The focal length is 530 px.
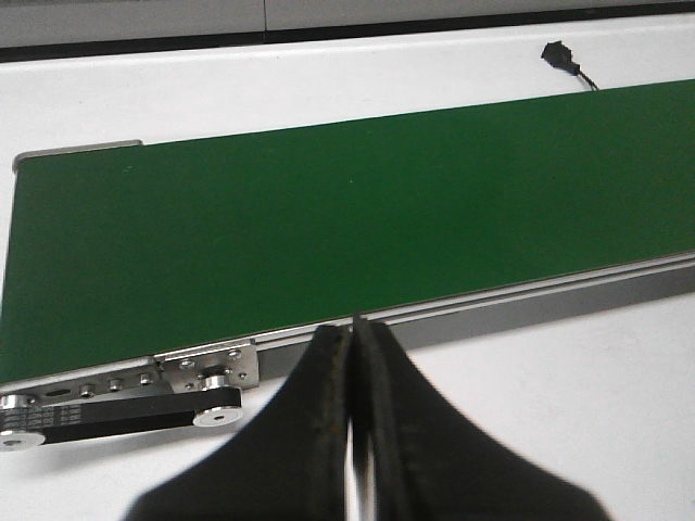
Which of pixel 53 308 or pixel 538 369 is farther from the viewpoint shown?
pixel 538 369

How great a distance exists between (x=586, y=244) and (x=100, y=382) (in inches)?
11.57

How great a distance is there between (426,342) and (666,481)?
166mm

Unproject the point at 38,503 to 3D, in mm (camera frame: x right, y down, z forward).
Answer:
(-173, 149, 299)

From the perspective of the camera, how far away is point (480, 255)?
330 millimetres

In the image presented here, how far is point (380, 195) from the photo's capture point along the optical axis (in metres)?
0.35

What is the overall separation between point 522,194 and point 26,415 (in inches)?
12.27

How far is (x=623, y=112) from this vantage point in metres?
0.41

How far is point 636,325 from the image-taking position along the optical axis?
15.22 inches

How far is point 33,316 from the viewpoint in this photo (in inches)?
11.27

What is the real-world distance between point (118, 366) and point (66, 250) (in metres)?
0.08

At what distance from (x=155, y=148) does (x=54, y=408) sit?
17.1 centimetres

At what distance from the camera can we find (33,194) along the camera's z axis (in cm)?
32.9

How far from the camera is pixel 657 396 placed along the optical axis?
1.175 feet

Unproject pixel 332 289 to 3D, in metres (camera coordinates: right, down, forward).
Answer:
(-0.009, 0.031, 0.309)

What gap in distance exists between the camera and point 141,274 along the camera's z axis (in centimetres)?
30.5

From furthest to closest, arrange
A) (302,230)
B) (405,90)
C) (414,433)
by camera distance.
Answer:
(405,90) → (302,230) → (414,433)

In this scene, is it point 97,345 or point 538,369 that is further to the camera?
point 538,369

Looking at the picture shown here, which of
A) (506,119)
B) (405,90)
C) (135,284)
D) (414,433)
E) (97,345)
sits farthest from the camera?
(405,90)

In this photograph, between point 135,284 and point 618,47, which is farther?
point 618,47

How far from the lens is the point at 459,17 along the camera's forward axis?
0.57 metres

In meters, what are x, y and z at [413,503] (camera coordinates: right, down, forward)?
(0.007, 0.030, 0.061)

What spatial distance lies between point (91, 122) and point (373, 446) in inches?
17.76
